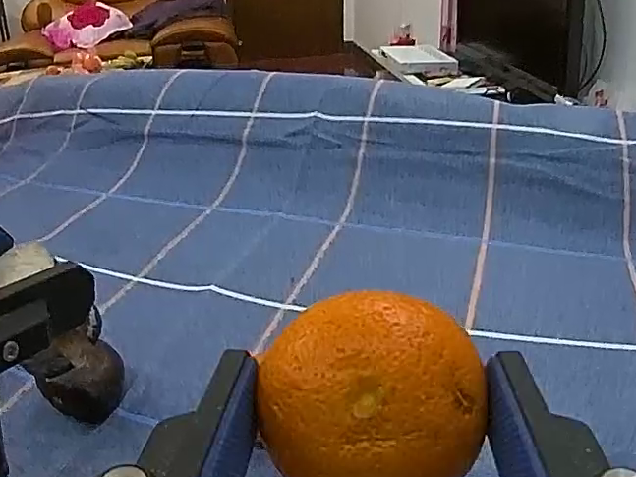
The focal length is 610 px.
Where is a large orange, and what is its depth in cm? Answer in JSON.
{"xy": [372, 403], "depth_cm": 10.1}
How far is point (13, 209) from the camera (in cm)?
38.6
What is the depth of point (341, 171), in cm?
40.5
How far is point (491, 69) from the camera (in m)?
1.93
